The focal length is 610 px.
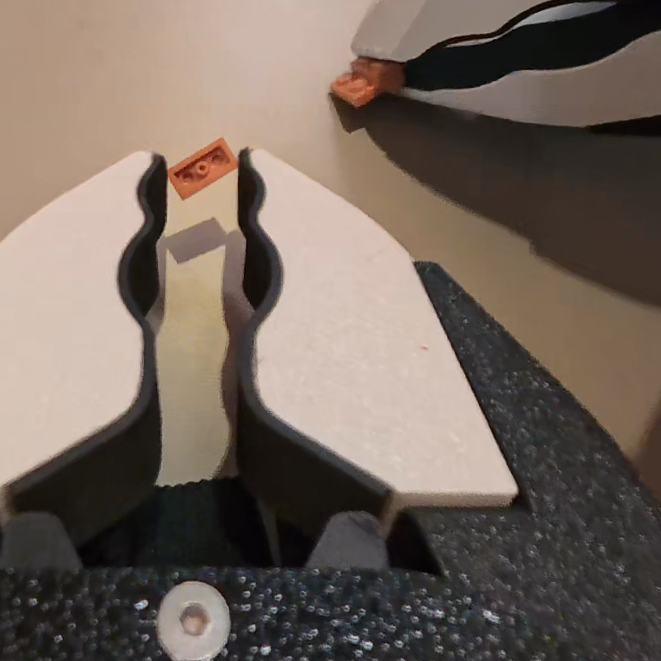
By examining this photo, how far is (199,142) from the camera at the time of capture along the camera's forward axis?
0.547 feet

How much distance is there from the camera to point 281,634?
5.4 cm

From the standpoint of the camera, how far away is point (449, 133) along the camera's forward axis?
18.6 cm

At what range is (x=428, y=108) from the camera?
186 millimetres

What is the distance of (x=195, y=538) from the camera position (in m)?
0.148

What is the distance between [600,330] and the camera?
183 millimetres

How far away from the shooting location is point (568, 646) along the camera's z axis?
63mm

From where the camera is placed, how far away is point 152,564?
145 mm

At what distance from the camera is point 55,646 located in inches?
1.96
